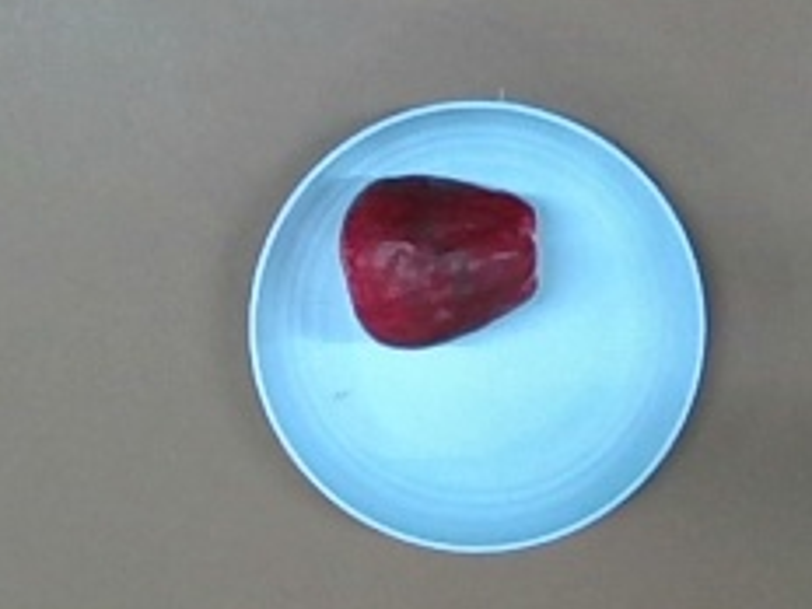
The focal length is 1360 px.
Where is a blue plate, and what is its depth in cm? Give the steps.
Position in the image: (495, 439)
Endpoints: (253, 327), (705, 327)
Apparent span = 705 - 253 = 452 px
True span ~ 19.8 cm
Depth = focal length * true span / apparent span = 1360 * 19.8 / 452 = 59.6 cm
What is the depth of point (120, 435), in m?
0.622
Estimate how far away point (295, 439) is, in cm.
60.0
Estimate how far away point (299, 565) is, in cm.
62.6
